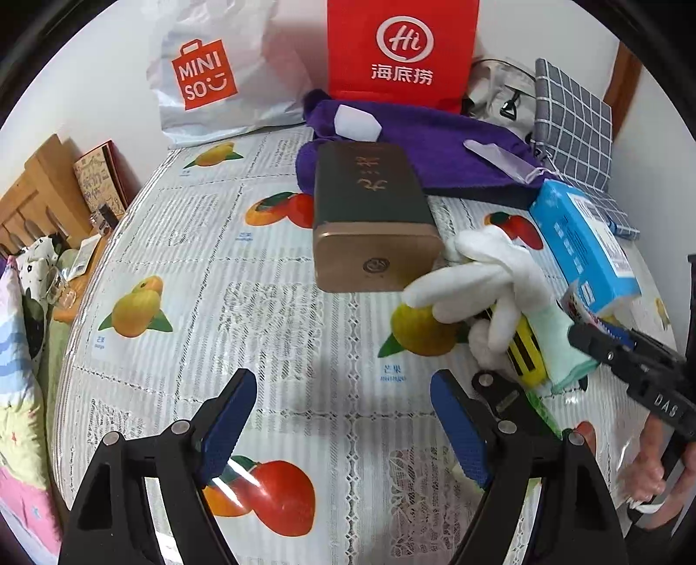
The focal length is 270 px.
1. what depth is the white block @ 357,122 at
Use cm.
Roughly 27.1 cm.
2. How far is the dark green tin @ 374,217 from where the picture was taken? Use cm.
Approximately 15.6 cm.
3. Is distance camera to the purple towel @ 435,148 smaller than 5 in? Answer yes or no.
No.
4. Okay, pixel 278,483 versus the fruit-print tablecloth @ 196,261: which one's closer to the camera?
Pixel 278,483 is nearer.
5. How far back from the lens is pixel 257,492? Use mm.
128 mm from the camera.
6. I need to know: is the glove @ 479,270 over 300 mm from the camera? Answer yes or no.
No.
